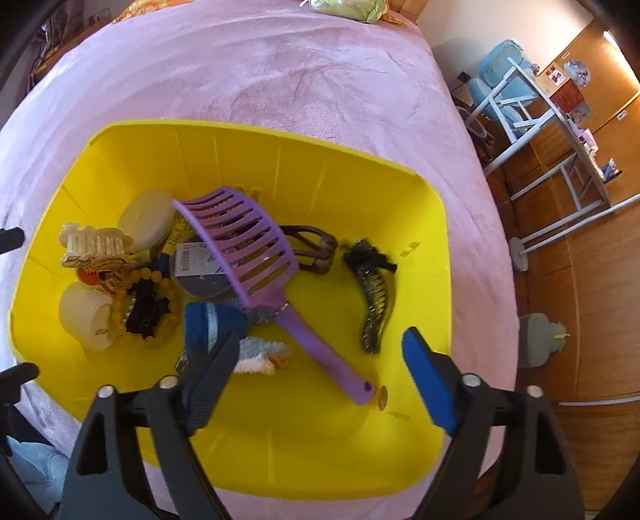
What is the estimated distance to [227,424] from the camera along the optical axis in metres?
0.175

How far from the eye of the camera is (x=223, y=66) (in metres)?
0.334

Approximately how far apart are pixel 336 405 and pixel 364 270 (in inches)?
5.42

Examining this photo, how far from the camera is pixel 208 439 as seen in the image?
133 millimetres

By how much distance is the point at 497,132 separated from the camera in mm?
1350

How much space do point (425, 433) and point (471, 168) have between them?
471 millimetres

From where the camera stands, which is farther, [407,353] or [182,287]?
[182,287]

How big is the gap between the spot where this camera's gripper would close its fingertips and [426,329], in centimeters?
8.4

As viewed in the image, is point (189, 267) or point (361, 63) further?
point (361, 63)

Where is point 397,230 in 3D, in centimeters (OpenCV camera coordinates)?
(7.5, -3.6, 23.6)

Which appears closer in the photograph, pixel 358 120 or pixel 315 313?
pixel 315 313

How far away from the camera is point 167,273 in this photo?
0.669 ft

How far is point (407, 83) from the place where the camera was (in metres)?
0.455

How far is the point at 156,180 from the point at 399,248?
0.275 m

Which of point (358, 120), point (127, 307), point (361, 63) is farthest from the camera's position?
point (361, 63)

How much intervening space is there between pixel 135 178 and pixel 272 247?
0.190 metres

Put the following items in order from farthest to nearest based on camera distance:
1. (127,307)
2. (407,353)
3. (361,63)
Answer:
(361,63) → (127,307) → (407,353)

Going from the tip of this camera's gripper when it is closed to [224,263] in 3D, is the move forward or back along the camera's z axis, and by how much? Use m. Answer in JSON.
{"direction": "forward", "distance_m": 0.032}

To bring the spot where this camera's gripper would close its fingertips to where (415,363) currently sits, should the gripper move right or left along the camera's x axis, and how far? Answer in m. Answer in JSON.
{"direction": "right", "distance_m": 0.039}

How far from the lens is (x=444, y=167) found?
1.211 feet

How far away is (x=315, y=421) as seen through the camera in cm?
20.3

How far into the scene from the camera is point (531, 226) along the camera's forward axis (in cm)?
112.3

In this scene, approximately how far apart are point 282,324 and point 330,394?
0.086m

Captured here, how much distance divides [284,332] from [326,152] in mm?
163

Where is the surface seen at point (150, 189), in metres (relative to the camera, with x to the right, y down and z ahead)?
(-0.200, -0.090, 0.223)

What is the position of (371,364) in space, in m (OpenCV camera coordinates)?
(0.050, 0.100, 0.233)

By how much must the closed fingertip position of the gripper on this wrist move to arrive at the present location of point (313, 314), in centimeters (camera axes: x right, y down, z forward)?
(-1.1, 1.1, 11.0)
